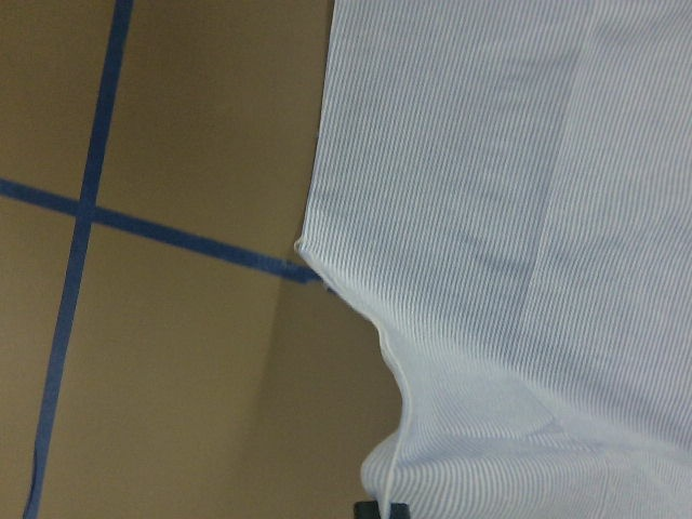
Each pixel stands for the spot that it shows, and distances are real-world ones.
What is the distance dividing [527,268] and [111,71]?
255 millimetres

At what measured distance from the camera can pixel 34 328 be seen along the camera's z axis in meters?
0.296

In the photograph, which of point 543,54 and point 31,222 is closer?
point 543,54

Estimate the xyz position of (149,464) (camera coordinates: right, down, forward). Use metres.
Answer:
(-0.118, 0.121, 0.302)

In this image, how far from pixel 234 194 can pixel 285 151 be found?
0.038 metres

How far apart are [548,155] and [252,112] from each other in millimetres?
162

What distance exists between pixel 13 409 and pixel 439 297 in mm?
262

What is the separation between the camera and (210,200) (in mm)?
287

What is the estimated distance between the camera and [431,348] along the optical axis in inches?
10.84

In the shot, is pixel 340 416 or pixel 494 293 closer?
pixel 494 293

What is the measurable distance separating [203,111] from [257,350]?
0.140 metres

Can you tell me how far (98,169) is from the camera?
11.36 inches

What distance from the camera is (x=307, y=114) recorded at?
0.912 ft

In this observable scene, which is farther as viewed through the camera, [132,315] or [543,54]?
[132,315]

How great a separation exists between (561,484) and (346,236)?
163mm

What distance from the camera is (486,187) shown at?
27.0cm

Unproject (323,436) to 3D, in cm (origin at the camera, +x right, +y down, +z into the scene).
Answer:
(-1.4, 10.3, 30.0)

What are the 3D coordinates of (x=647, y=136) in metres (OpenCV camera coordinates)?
(0.156, -0.065, 0.261)

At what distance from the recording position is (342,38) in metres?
0.267

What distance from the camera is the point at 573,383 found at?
279mm

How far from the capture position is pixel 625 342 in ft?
0.896
